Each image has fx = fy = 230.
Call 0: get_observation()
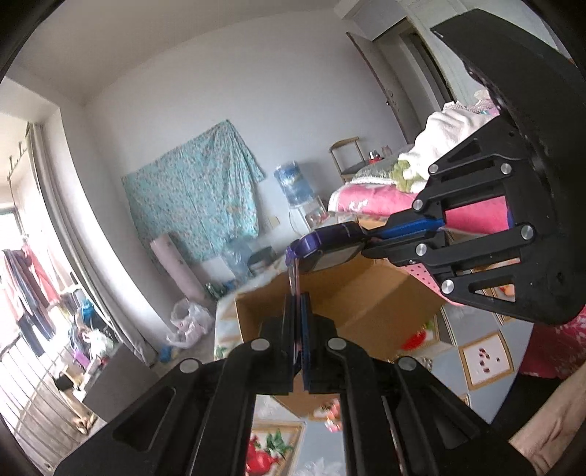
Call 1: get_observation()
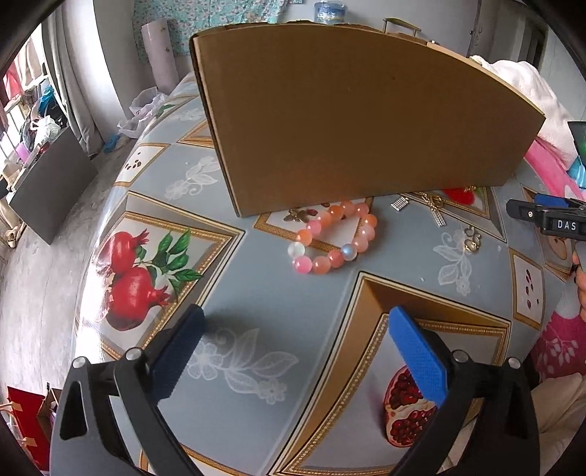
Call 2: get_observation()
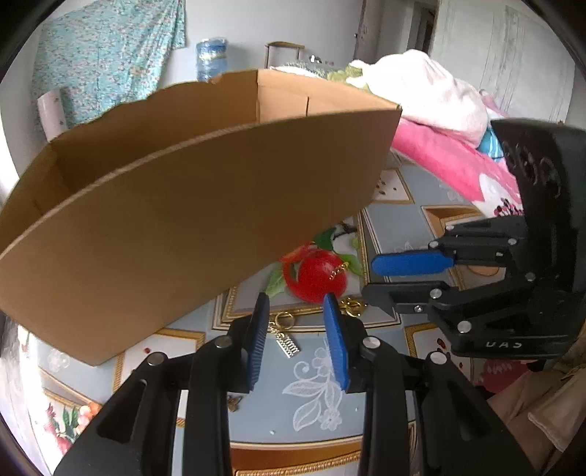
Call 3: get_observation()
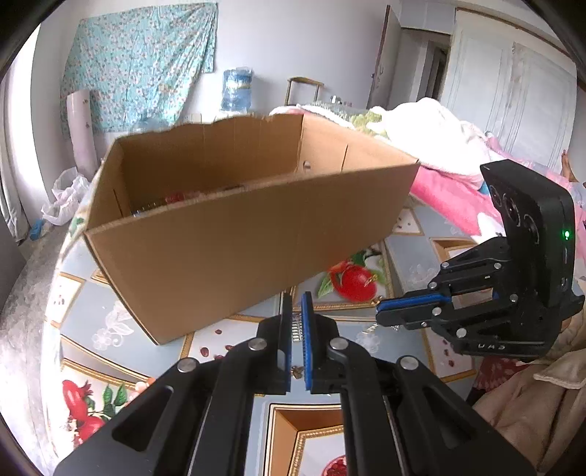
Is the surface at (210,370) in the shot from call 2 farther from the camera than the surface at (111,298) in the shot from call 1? No.
